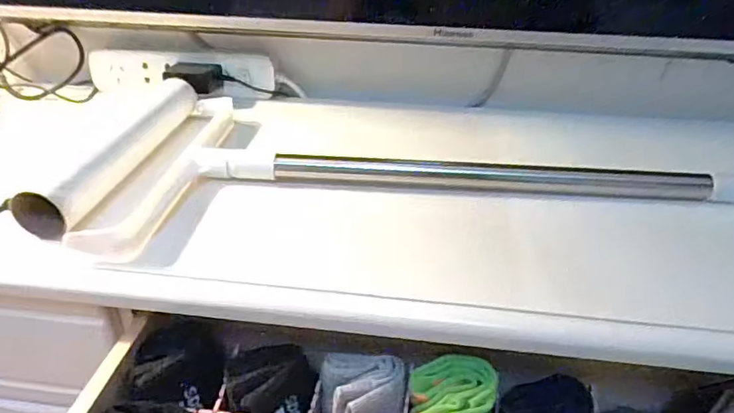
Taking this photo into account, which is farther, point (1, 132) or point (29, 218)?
point (1, 132)

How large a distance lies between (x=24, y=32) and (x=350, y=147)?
45.8 cm

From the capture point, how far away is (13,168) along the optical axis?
19.40 inches

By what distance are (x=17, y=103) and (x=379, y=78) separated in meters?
0.42

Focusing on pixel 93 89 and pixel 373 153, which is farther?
pixel 93 89

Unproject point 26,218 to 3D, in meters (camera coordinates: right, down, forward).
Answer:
(-0.244, 0.009, 0.380)

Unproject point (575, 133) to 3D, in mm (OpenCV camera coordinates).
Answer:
(250, -87, 635)

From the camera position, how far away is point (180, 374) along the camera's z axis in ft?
1.22

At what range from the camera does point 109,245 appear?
35.6 cm

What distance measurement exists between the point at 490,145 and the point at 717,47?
0.25 meters

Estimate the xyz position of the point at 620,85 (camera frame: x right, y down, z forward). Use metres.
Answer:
(0.293, -0.139, 0.612)

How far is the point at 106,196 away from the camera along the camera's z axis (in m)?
0.43

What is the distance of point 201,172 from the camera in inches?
17.58

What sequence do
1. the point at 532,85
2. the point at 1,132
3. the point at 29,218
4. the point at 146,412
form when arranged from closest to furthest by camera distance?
1. the point at 146,412
2. the point at 29,218
3. the point at 1,132
4. the point at 532,85

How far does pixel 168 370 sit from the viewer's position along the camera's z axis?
0.37 meters

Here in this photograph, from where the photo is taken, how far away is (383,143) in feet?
1.99

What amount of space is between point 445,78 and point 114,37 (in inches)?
15.69

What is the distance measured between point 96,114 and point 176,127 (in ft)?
0.43

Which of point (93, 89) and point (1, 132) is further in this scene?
point (93, 89)

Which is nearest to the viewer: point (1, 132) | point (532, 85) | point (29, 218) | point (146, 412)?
point (146, 412)

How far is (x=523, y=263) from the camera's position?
0.38 m

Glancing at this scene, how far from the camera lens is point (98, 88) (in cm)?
64.0

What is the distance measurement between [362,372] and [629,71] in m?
0.47
